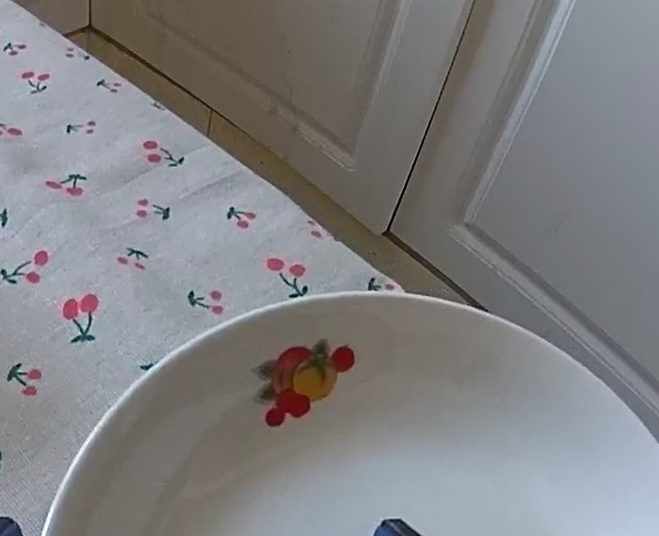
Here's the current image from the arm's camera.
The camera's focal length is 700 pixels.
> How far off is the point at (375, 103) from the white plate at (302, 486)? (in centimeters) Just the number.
70.2
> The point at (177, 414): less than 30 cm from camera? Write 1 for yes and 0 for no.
1
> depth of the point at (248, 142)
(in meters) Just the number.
1.032
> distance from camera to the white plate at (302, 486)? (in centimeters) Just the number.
18.6
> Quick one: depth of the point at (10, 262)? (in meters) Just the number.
0.223
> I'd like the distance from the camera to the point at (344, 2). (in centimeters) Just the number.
78.6
